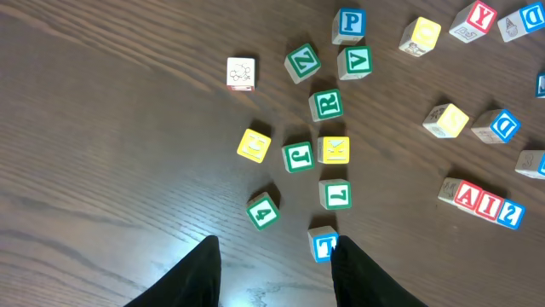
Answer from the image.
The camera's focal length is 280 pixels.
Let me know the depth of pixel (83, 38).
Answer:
31.9 centimeters
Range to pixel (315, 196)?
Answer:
34.4 centimeters
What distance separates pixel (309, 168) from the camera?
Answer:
31.2 centimeters
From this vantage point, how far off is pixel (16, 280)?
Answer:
32.2 centimeters
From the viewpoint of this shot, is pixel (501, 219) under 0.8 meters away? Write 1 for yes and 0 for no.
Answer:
1
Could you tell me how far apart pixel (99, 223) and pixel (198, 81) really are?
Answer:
20.6 centimeters
